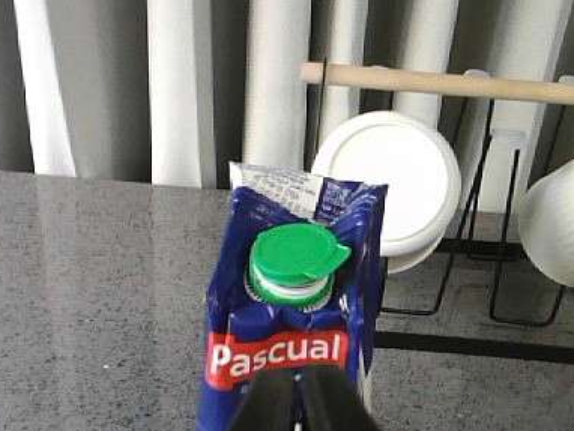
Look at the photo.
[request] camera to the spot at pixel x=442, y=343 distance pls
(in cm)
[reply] Approximately 50.6 cm.
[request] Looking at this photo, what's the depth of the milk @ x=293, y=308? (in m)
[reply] Approximately 0.252 m.
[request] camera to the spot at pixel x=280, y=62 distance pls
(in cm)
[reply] Approximately 61.5 cm.
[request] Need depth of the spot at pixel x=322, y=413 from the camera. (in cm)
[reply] Approximately 9.4 cm.
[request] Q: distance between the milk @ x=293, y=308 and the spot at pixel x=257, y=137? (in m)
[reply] Approximately 0.424 m.
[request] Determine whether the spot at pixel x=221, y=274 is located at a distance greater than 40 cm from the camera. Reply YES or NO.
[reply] NO.
